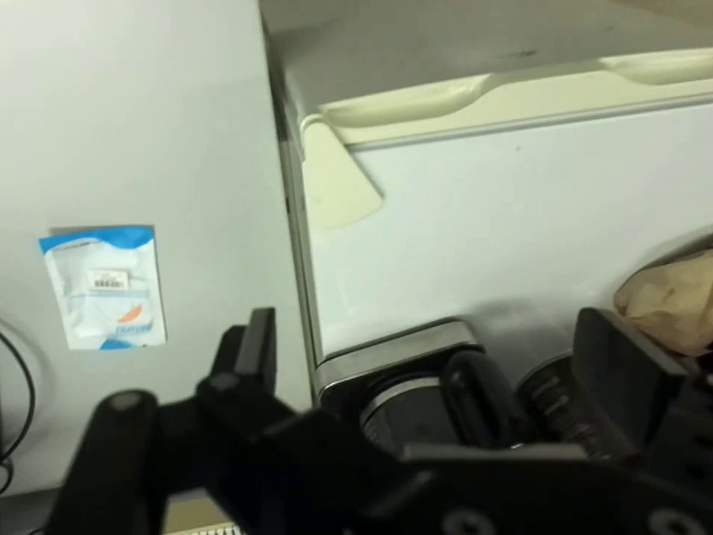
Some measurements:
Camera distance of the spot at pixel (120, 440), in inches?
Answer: 3.7
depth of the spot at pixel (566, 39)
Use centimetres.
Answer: 60.9
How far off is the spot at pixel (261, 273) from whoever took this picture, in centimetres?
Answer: 75.8
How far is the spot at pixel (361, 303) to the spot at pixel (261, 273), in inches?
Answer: 7.1
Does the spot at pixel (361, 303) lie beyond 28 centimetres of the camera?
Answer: yes
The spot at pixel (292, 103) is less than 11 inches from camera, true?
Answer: no
